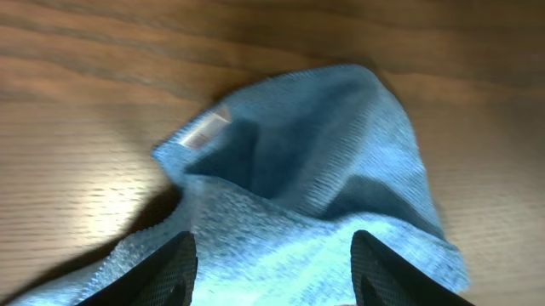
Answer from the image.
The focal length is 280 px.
Prompt: With x right, y down, z forward as the camera axes, give the position of the white tag relative to the gripper's fingertips in cm.
Response: -3.5, -4.7, 5.9

